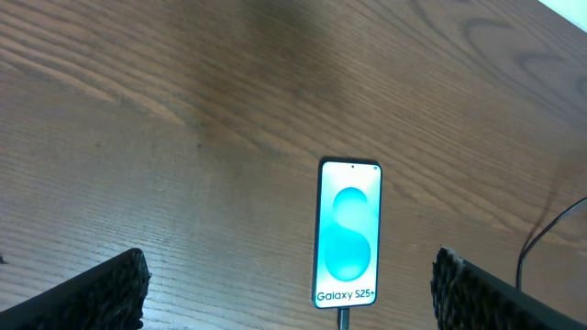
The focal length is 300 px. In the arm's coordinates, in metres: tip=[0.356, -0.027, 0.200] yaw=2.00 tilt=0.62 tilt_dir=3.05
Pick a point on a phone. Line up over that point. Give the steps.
Phone: pixel (349, 175)
Spot straight below the gripper: (223, 214)
Error right in the picture ≈ 0.132 m
Error up in the picture ≈ 0.041 m
Picture right, in the arm's axes = (cos(yaw), sin(yaw)) = (cos(2.00), sin(2.00)) = (-0.416, 0.909)
Picture up, in the arm's axes = (-sin(yaw), cos(yaw)) = (-0.909, -0.416)
Move = error right · picture right + error up · picture up = 0.132 · (-0.416, 0.909) + 0.041 · (-0.909, -0.416) = (-0.092, 0.103) m
Target = tip + move = (0.356, -0.027) + (-0.092, 0.103) = (0.264, 0.076) m
Length of the move = √((-0.092)² + 0.103²) = 0.138 m
Lined up already (within 0.02 m)? 0.138 ≥ 0.02, so no
